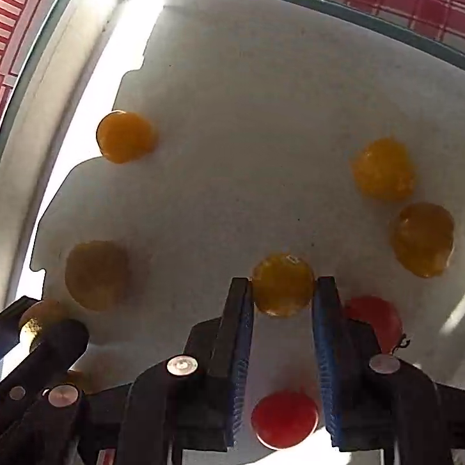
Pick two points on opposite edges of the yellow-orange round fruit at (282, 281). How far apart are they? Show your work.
Actual size ≈ 2.0 cm
Edges: (279, 253), (288, 317)
Apparent size = √((288 - 279)² + (317 - 253)²) = 65 px
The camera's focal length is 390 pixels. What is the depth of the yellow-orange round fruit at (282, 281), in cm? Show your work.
Distance = focal length · actual size / apparent size = 390 · 2.0 / 65 = 12.0 cm
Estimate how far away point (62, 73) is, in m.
0.16
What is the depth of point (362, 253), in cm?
13.3
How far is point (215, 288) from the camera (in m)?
0.14
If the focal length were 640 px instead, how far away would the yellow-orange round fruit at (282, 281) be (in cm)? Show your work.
Distance = focal length · actual size / apparent size = 640 · 2.0 / 65 = 19.7 cm
